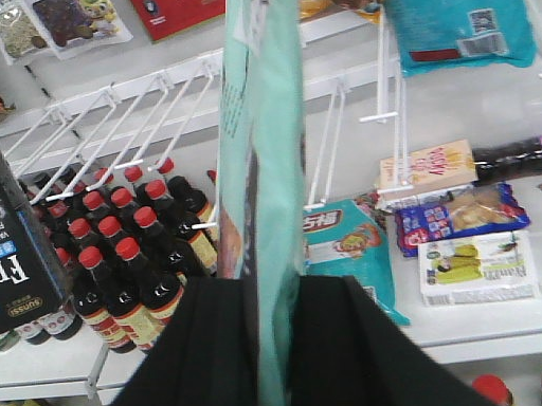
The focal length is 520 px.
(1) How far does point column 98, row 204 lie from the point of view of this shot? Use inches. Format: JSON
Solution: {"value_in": 36.1}
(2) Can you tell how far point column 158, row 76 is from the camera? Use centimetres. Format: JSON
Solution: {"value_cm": 84.3}
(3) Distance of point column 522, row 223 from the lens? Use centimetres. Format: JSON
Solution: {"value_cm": 75.6}
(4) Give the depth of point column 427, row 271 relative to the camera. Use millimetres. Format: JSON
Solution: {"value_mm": 756}
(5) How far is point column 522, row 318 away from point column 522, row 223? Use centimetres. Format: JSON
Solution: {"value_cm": 15.1}
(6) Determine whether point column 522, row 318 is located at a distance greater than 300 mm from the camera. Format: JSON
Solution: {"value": true}
